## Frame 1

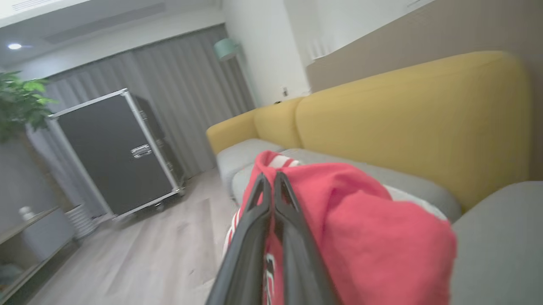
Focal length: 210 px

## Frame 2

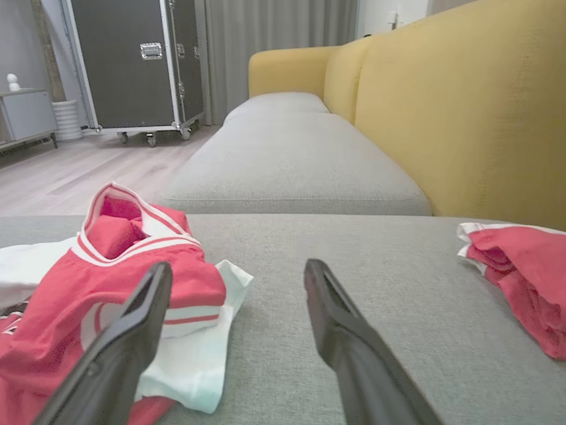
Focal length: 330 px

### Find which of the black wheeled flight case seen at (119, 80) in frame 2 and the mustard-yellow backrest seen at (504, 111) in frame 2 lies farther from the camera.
Probably the black wheeled flight case.

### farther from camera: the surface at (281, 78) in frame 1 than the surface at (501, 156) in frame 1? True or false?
True

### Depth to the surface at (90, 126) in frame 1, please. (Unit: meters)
Close to 1.94 m.

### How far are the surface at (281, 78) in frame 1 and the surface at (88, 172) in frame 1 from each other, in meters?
The distance is about 2.18 m.

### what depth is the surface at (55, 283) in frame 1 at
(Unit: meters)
Approximately 1.56 m.

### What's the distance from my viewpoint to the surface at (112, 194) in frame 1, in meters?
I'd say 2.11 m.

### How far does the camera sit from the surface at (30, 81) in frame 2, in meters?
Maybe 2.80 m.

